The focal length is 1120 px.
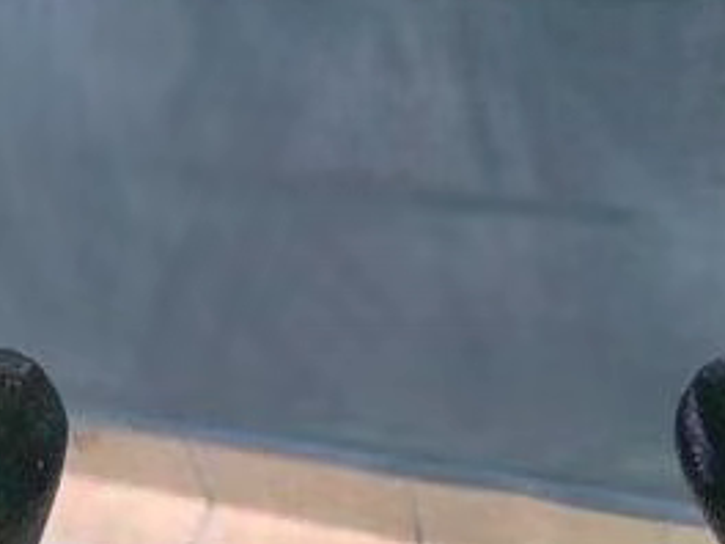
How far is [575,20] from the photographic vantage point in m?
0.504

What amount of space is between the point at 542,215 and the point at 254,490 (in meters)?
0.430

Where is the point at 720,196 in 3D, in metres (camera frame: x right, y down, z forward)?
(0.175, -0.037, 0.558)

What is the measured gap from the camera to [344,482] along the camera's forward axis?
2.894 feet

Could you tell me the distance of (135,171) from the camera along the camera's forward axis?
2.228 feet

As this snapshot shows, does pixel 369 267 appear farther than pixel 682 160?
Yes

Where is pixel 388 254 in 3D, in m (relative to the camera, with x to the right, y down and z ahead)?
(0.015, -0.010, 0.670)

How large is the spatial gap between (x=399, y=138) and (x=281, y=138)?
0.228 feet

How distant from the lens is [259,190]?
25.99 inches

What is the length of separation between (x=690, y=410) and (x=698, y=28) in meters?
0.416

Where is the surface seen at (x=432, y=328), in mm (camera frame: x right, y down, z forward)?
(44, 37, 715)

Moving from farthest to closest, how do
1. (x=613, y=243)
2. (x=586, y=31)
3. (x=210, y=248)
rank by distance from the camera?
(x=210, y=248), (x=613, y=243), (x=586, y=31)

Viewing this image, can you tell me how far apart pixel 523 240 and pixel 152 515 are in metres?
0.488

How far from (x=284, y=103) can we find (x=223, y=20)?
5.6 centimetres

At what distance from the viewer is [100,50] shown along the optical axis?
611 mm

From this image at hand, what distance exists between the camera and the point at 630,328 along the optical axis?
2.141ft

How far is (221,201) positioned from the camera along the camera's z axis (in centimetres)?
67.9

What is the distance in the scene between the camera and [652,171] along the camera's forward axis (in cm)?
55.9

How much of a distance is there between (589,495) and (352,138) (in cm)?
36.1

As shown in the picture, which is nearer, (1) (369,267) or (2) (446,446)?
(1) (369,267)

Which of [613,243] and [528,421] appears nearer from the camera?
[613,243]

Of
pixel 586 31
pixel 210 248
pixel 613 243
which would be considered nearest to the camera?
pixel 586 31

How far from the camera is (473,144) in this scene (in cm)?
58.1
